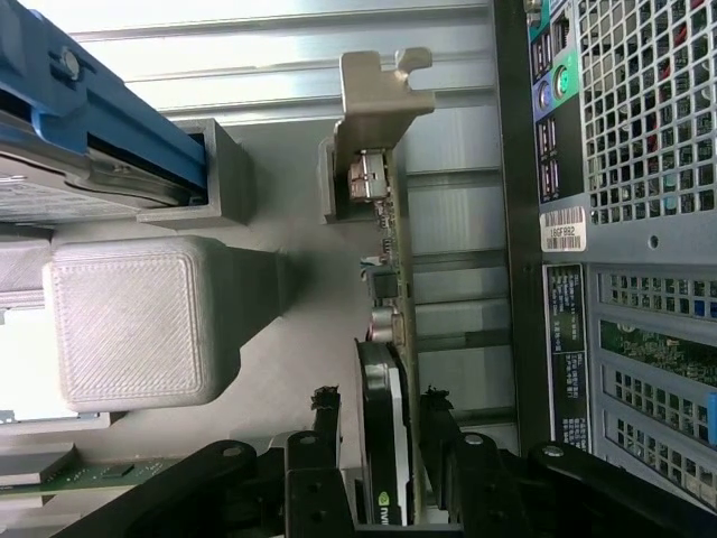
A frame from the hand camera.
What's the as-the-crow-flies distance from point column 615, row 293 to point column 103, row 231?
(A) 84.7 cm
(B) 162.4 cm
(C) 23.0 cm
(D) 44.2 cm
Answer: (C)
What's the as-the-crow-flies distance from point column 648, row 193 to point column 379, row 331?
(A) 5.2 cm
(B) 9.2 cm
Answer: (B)
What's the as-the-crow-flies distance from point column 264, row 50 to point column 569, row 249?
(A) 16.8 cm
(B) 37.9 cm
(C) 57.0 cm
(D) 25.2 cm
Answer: (A)
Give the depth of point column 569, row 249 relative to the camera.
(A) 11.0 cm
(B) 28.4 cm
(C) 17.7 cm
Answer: (C)
